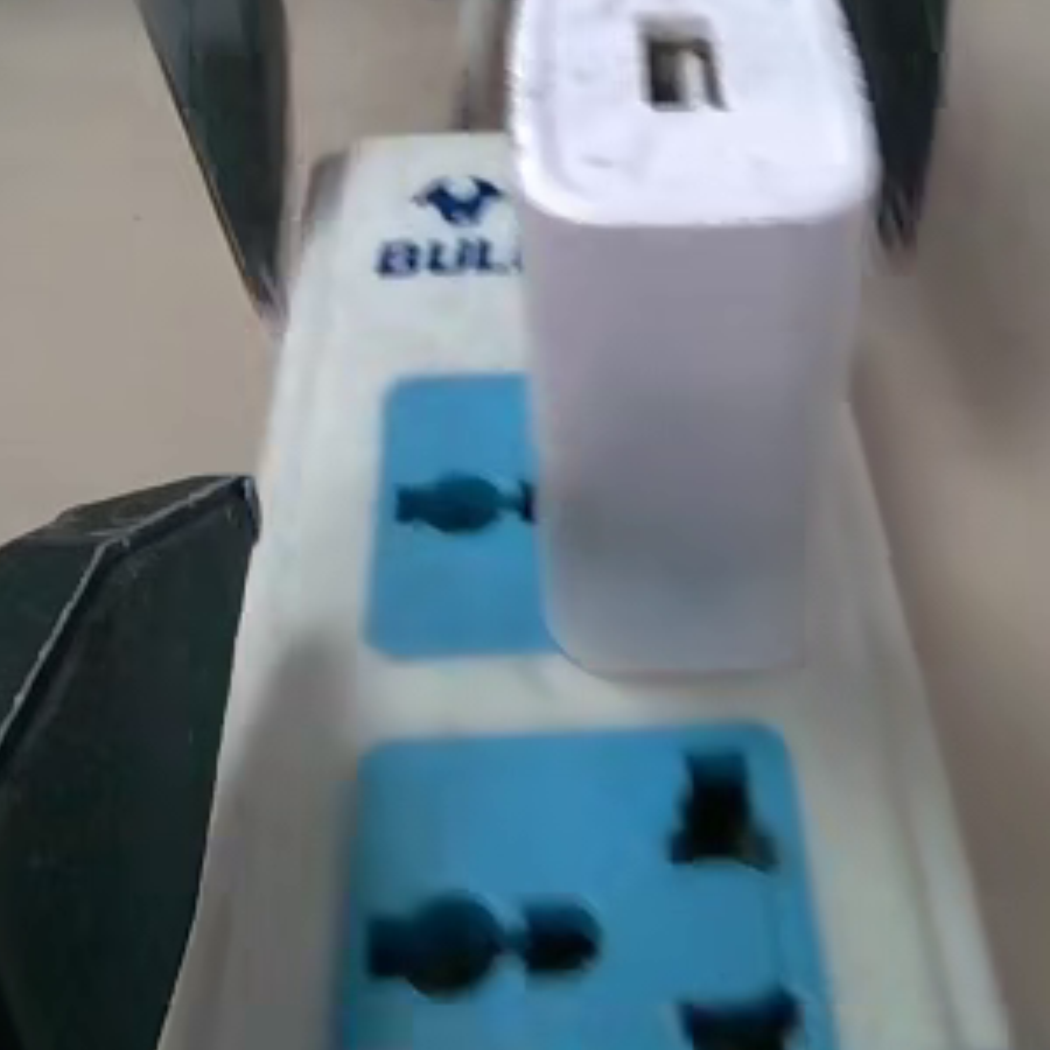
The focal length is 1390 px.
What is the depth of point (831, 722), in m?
0.11
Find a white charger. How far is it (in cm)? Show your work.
Position in the image: (684, 295)
Endpoints: (526, 311), (858, 292)
Apparent size = √((858 - 526)² + (311 - 292)²) = 333 px
Actual size ≈ 2.2 cm
Depth = focal length · actual size / apparent size = 1390 · 2.2 / 333 = 9.2 cm
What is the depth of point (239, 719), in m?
0.11
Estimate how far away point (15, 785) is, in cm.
6.2
